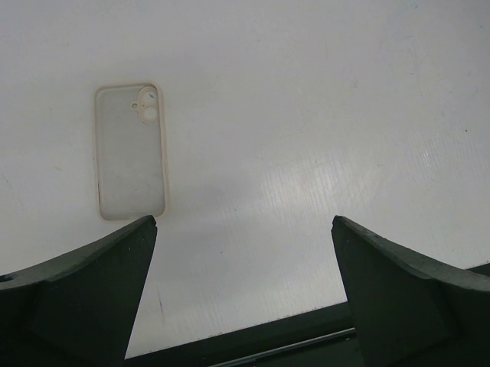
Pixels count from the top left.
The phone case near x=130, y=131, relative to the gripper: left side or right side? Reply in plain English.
Left for the phone case near x=130, y=131.
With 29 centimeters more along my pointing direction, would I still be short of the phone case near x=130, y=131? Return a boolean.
false
